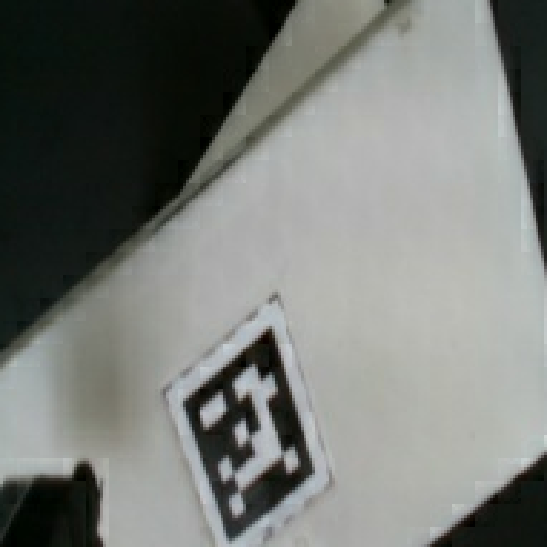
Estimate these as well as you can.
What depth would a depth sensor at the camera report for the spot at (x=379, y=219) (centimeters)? 8.3
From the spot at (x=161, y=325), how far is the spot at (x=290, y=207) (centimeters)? 2.8
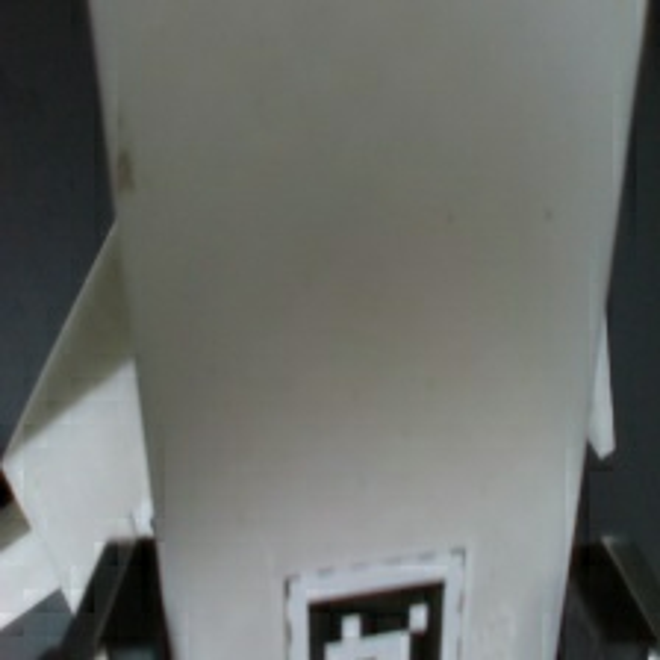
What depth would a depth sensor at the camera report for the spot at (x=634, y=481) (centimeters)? 29.2
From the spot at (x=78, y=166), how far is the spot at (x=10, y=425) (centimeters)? 8.3
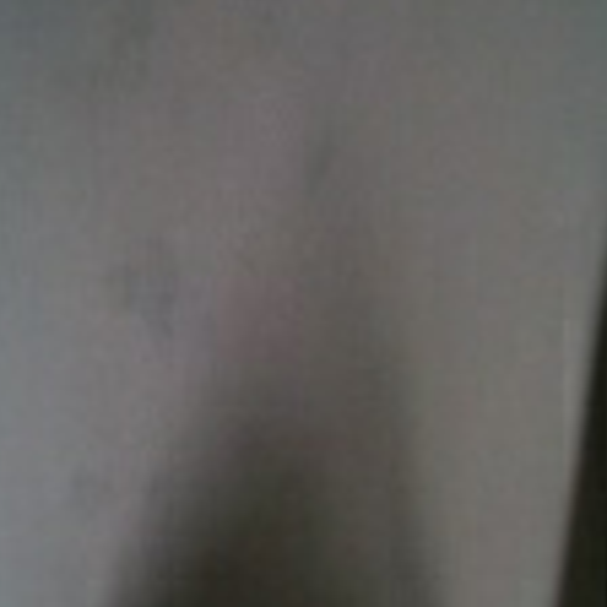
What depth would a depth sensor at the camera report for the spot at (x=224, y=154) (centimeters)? 19.7
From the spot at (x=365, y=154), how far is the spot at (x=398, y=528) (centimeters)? 5.2
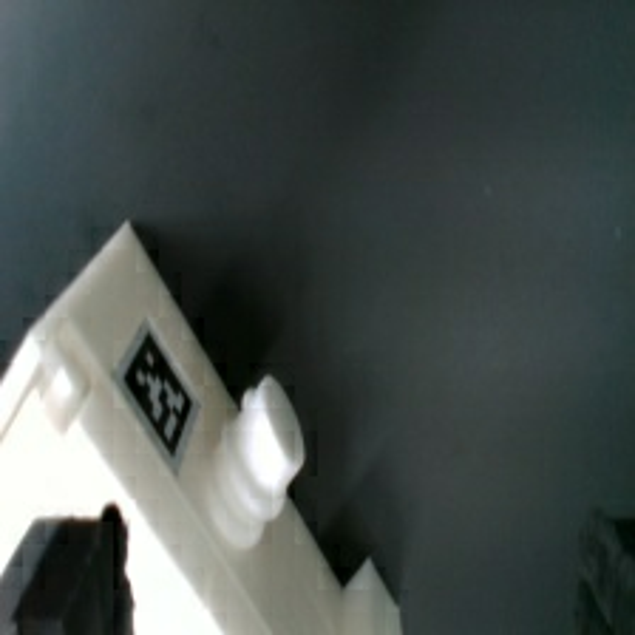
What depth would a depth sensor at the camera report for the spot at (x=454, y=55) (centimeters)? 14.8
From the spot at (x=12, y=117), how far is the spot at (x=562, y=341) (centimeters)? 20.3
